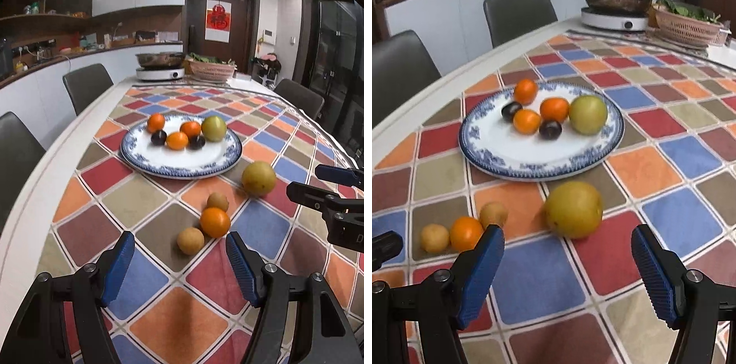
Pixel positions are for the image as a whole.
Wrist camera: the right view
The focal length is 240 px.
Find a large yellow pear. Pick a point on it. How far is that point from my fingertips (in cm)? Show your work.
Where the fingertips would meet: at (569, 230), depth ≈ 12.9 cm
Large yellow pear: at (574, 209), depth ≈ 18.0 cm
Forward = object depth - fingertip depth = 18.0 - 12.9 = 5.1 cm
Right of the fingertips ≈ 0.4 cm
Down from the fingertips ≈ -0.2 cm
Distance = √(forward² + right² + down²) = √(5.1² + 0.4² + (-0.2)²) = 5.1 cm
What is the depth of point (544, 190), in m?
0.244
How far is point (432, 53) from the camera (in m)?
0.867
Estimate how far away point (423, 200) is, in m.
0.232
